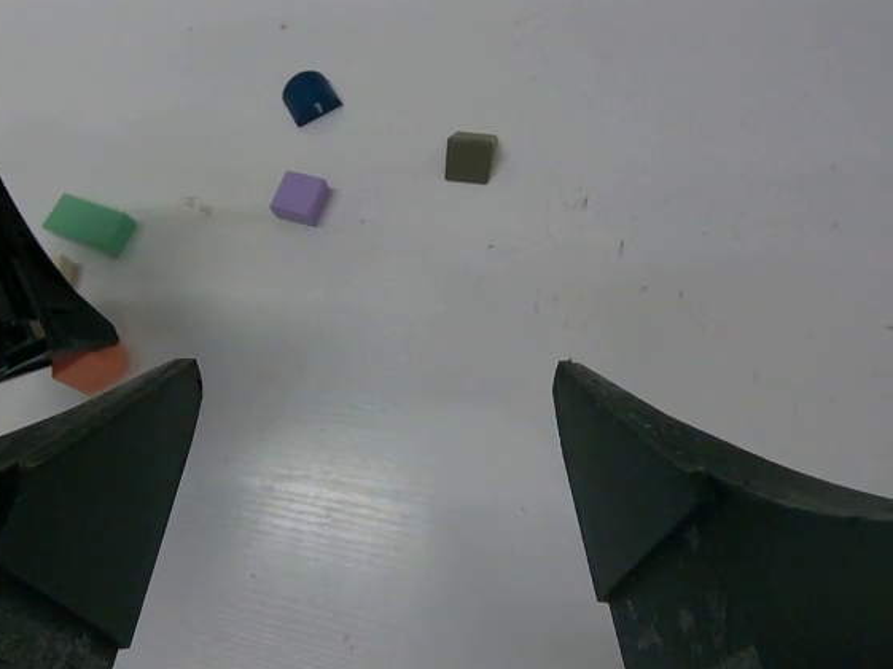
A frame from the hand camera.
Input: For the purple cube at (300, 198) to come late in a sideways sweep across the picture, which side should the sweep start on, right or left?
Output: right
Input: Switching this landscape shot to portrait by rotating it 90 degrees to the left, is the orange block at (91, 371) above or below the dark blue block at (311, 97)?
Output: below
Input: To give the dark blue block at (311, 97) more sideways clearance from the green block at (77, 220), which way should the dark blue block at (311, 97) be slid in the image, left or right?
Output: right
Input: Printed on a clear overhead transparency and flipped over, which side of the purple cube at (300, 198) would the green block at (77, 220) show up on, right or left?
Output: right
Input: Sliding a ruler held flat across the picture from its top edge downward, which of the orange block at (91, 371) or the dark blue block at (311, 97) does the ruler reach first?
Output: the dark blue block
